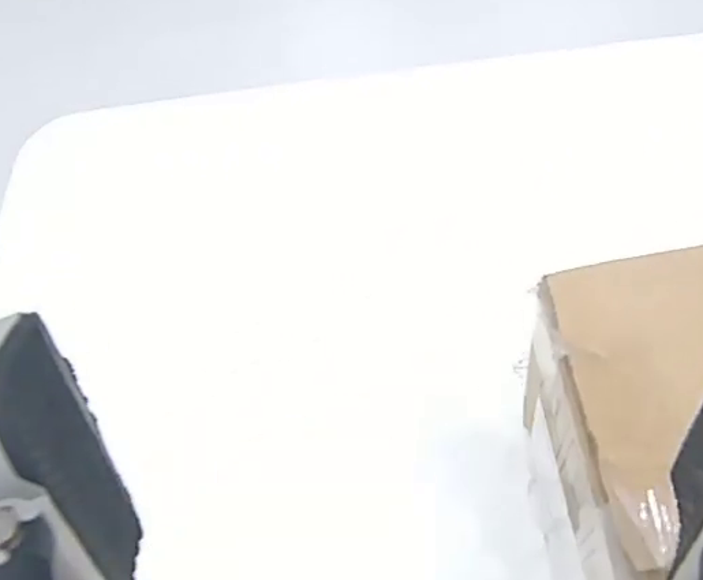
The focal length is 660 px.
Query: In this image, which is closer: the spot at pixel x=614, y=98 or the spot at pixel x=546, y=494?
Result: The spot at pixel x=546, y=494.
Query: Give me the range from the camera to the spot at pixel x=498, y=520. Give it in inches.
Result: 14 inches.
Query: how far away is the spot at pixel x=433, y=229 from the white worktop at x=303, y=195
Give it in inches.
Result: 4 inches.
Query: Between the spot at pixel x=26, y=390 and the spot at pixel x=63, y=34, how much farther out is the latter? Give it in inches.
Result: 61 inches.
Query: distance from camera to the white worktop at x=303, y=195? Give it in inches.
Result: 20 inches.
